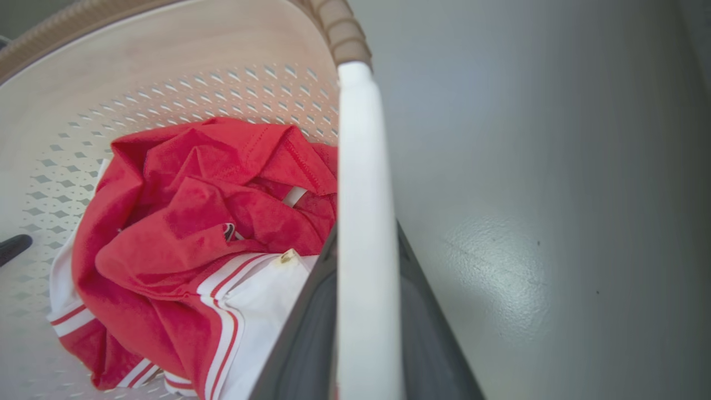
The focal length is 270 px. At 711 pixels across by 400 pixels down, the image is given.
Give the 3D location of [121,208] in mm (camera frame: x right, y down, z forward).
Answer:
(-152, 7, 171)

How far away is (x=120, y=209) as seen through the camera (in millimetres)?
171

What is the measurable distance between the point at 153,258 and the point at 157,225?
0.02 metres

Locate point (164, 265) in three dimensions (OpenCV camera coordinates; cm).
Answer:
(-11.0, 3.8, 15.3)

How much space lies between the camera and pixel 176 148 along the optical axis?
178 millimetres

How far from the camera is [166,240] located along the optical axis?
15.3 cm

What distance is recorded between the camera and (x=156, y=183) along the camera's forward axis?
0.588 ft

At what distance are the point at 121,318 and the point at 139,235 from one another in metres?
0.06

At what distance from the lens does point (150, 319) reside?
0.16 meters

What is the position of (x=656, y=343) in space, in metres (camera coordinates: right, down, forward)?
(0.202, 0.097, 0.170)

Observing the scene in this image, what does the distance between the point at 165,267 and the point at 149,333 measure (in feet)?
0.15

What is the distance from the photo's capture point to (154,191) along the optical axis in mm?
180

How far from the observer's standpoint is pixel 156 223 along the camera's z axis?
0.505 feet

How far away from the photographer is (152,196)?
180mm
